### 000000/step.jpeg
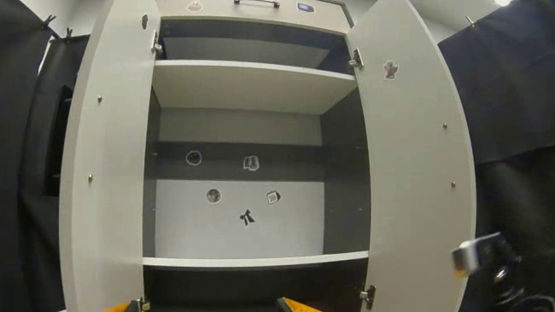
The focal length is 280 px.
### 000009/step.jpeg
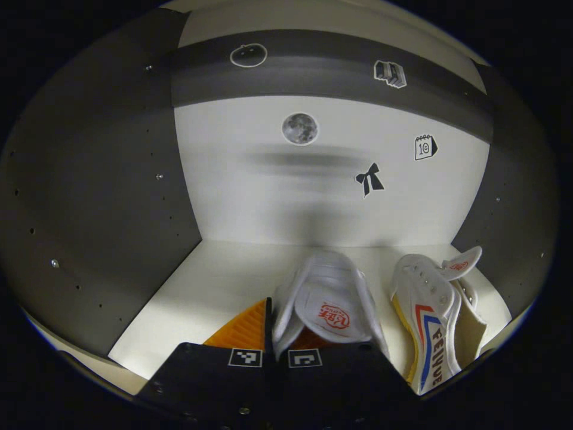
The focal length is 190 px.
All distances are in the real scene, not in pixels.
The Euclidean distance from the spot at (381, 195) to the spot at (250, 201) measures 16.8 centimeters.
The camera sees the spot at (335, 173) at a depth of 21.0 centimeters.
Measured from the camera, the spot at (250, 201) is 24.4 centimeters away.
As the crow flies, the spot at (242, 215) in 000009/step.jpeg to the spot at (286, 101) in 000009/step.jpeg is 17.5 centimeters.
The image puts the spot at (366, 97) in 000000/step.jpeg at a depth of 56.5 centimeters.
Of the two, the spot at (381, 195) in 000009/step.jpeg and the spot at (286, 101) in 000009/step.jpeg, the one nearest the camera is the spot at (286, 101) in 000009/step.jpeg.
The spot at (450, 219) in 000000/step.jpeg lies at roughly 31.5 centimeters from the camera.
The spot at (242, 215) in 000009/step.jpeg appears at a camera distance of 26.0 centimeters.
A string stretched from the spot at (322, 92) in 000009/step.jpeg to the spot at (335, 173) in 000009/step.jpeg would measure 10.5 centimeters.
